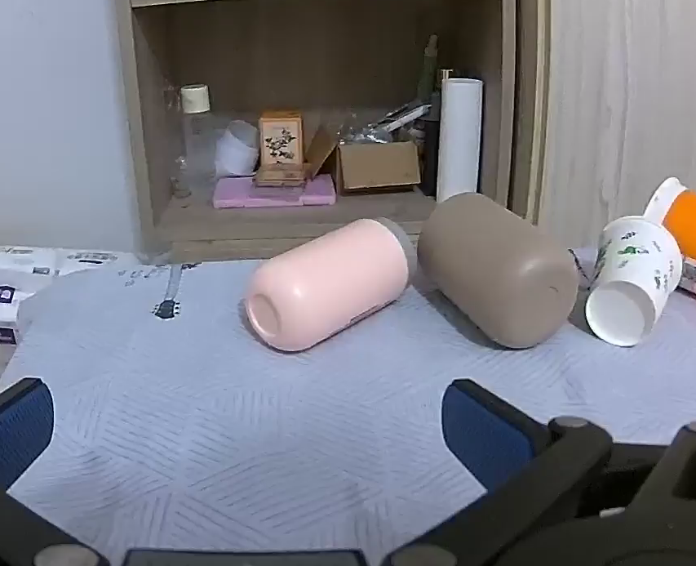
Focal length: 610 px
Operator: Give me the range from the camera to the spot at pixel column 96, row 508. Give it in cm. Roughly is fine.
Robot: 25
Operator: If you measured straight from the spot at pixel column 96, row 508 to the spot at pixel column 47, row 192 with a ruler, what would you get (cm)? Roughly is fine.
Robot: 98
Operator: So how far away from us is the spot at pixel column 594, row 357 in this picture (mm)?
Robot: 382
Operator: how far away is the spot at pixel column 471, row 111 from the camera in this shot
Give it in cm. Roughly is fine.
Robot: 80
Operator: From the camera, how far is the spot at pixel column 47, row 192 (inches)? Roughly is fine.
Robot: 42
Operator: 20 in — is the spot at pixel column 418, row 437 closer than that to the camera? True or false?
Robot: true
